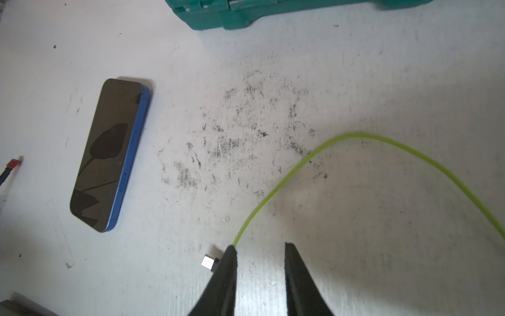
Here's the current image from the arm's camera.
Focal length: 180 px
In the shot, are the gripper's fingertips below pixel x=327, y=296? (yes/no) no
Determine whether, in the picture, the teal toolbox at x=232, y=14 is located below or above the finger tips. above
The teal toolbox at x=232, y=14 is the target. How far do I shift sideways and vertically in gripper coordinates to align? 0.9 in left, 4.7 in up
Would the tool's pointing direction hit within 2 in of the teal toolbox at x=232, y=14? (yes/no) no
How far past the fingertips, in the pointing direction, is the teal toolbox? about 4.8 in
